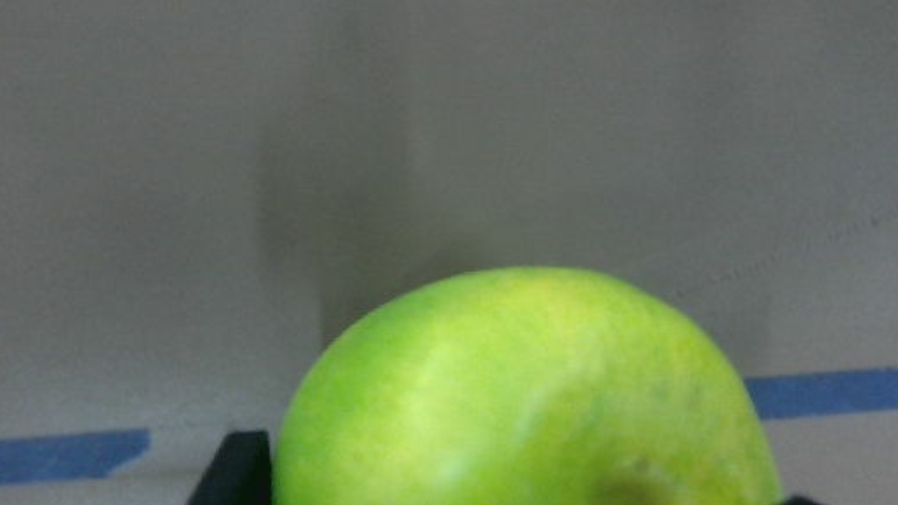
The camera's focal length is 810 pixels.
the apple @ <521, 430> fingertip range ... 39 mm
